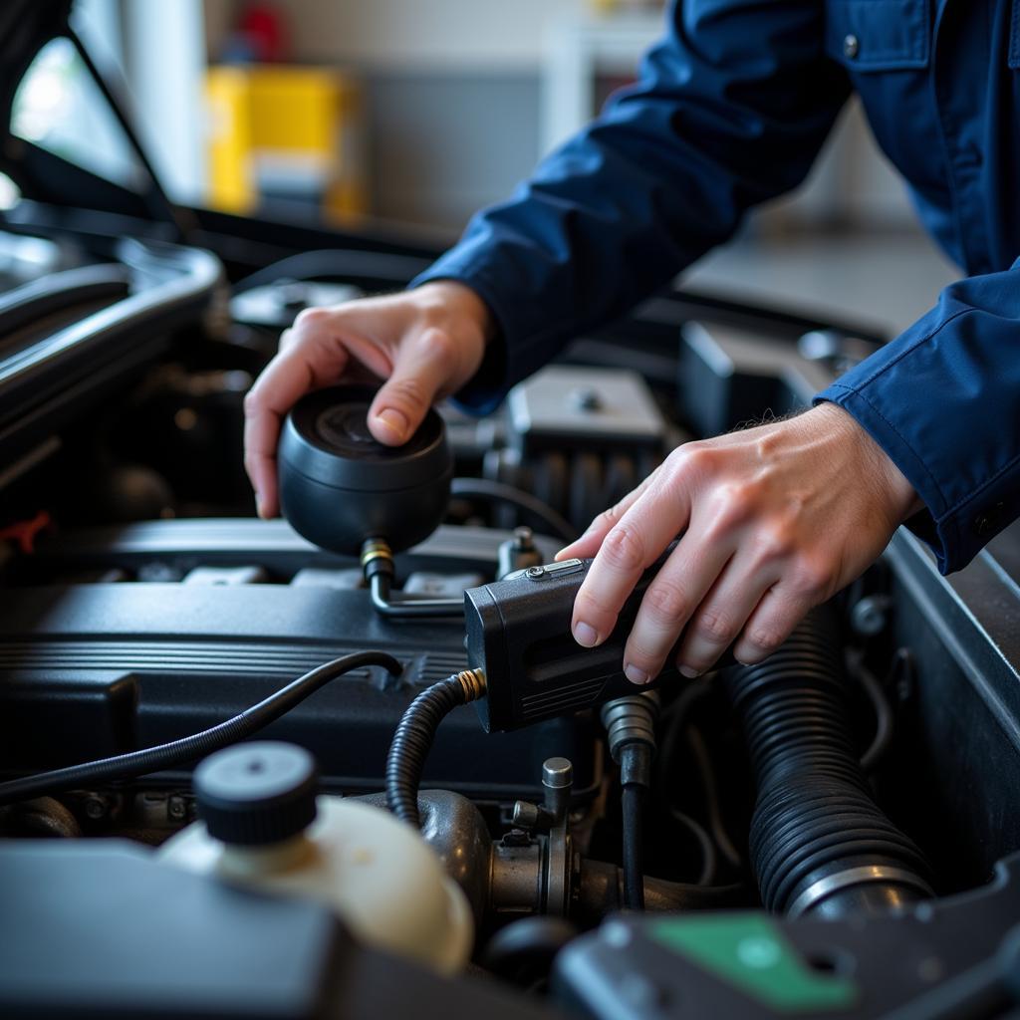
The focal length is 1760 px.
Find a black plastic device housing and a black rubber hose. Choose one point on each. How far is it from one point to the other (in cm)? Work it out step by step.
Black plastic device housing: pixel (544, 645), depth ≈ 110.4 cm
Black rubber hose: pixel (816, 788), depth ≈ 111.9 cm
Gap in the image plane ≈ 19.6 cm
Depth gap = 111.9 - 110.4 = 1.5 cm
Total distance = √(gap in the image plane² + depth gap²) = √(19.6² + 1.5²) = 19.7 cm
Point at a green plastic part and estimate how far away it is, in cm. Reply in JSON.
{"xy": [755, 962], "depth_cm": 81.2}
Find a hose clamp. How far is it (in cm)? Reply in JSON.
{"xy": [852, 881], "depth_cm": 101.6}
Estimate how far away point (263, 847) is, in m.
0.83
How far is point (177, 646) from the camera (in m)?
1.21
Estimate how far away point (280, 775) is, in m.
0.84
